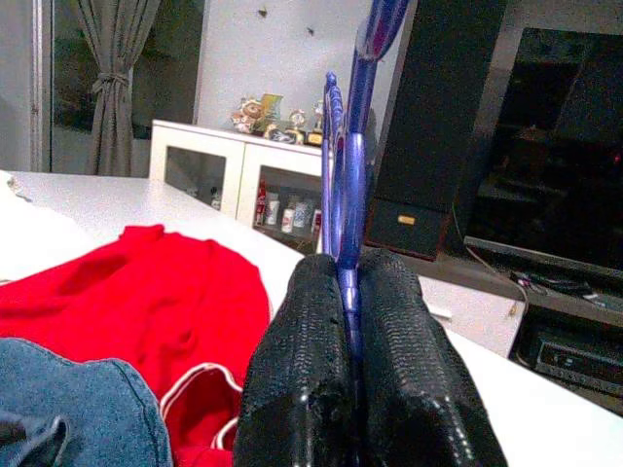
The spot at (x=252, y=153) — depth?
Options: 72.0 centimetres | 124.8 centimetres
124.8 centimetres
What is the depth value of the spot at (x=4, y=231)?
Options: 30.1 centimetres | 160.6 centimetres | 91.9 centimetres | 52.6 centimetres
52.6 centimetres
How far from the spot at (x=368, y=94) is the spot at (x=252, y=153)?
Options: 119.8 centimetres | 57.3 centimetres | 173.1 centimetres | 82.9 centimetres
119.8 centimetres
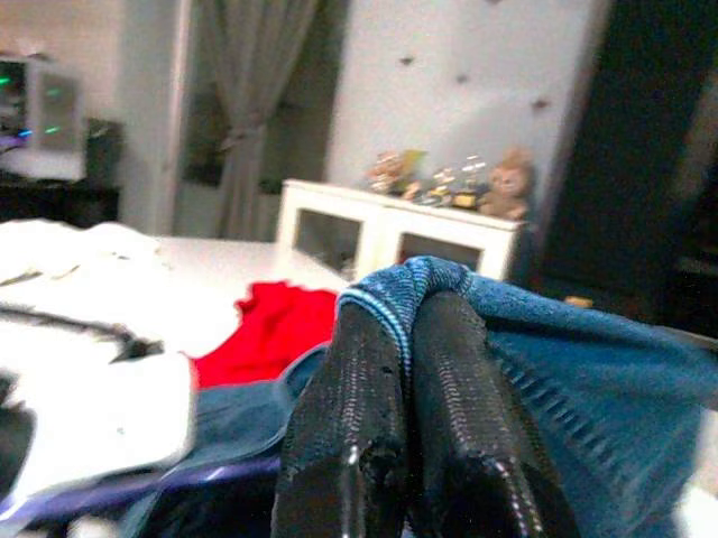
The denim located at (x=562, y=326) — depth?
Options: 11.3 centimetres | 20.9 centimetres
11.3 centimetres
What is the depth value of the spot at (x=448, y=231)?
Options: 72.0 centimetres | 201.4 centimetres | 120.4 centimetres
120.4 centimetres
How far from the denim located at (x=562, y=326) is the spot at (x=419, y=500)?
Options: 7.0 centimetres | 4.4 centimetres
7.0 centimetres
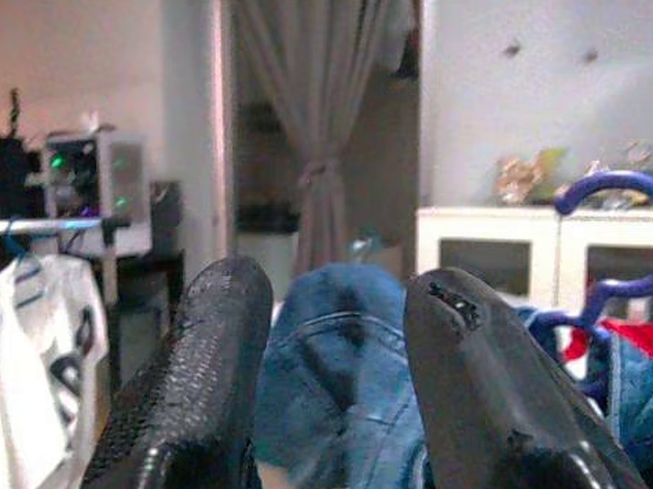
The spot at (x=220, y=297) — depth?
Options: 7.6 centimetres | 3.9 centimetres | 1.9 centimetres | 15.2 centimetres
7.6 centimetres
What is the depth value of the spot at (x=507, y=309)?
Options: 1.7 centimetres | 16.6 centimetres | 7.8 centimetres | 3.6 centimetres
7.8 centimetres
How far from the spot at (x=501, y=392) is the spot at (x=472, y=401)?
0.4 centimetres
